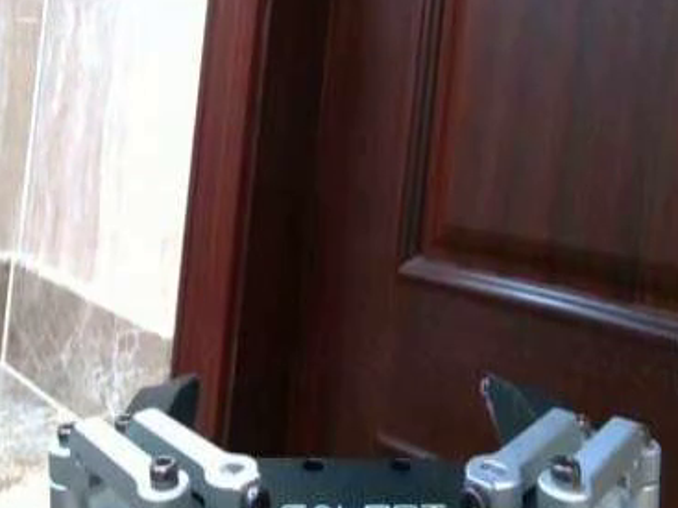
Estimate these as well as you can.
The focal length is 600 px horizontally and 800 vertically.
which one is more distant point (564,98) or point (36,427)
point (36,427)

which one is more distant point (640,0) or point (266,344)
point (266,344)

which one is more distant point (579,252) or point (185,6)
point (185,6)

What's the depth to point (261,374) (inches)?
25.7 inches

